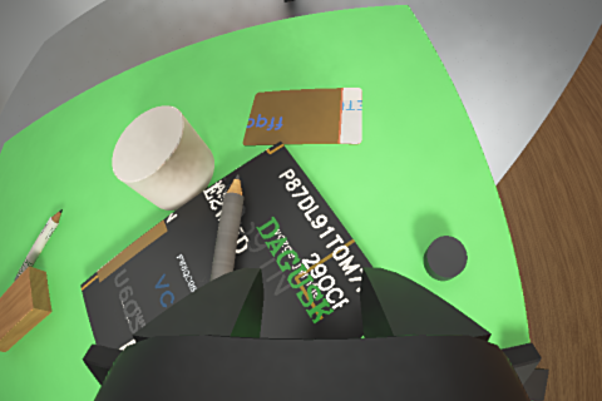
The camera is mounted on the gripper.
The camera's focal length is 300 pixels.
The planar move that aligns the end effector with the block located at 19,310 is 26 cm left and 9 cm down.
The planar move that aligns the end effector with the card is 0 cm left and 3 cm up.
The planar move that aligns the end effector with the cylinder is 9 cm left and 2 cm up.
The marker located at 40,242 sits 29 cm from the gripper's fingertips.
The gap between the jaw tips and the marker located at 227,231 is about 8 cm.
